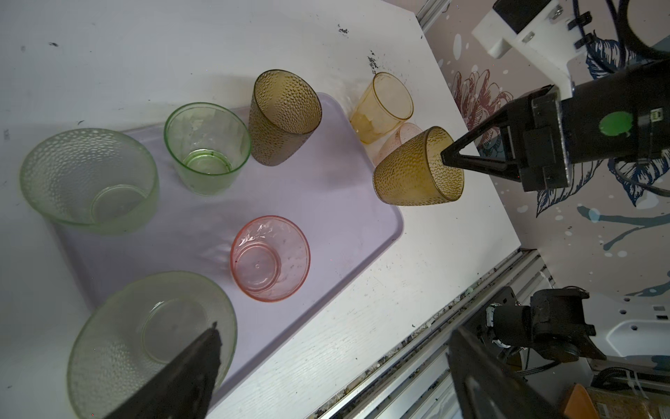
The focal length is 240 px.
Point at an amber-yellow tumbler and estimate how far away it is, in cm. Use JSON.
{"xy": [412, 179], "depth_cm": 23.5}
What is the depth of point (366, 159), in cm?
41.7
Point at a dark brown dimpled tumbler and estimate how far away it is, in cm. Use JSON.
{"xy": [284, 114], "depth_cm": 31.8}
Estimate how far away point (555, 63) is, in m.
0.179
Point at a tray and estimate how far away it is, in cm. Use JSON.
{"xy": [317, 189], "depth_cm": 35.6}
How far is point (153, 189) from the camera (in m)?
0.185
